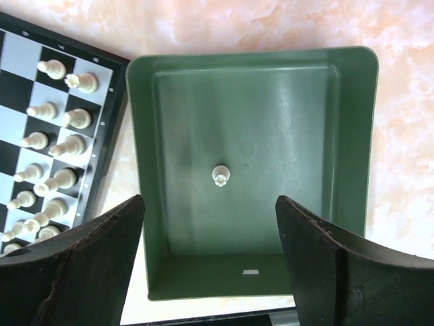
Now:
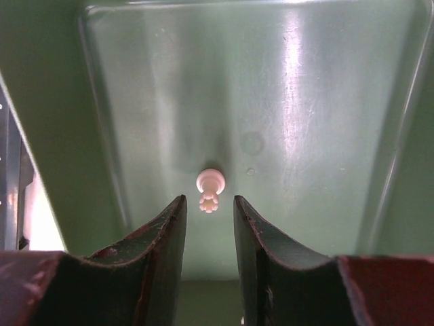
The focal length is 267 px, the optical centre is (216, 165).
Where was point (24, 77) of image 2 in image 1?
[134, 102]
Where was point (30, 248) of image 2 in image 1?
hidden
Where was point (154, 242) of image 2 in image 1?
on the gripper
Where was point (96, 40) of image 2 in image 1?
[158, 90]
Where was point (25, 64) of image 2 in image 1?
[134, 97]
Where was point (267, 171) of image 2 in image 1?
[256, 166]
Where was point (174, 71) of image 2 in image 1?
[200, 106]
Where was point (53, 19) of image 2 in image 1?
[143, 79]
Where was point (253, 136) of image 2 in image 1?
[246, 143]
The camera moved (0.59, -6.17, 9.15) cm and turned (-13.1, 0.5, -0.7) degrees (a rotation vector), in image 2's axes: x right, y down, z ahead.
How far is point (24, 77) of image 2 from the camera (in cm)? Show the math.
In image 1: (134, 102)
Lens distortion: small
With the camera's turn undone = (134, 102) rotated by (13.1, -0.5, 0.7) degrees = (125, 31)
Parallax in x = 125 − 24 = 101 px
Pixels from centre = 125 − 216 = -91 px
Depth = (focal length × move right − pixels from centre × move ahead) / parallax = (267 × 0.59 − (-91) × 9.15) / 101 = (157.53 − (-832.65)) / 101 = 990.18 / 101 = 9.8 cm
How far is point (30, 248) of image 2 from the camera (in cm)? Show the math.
In image 1: hidden, so can't triangulate
Depth ≈ 19.9 cm
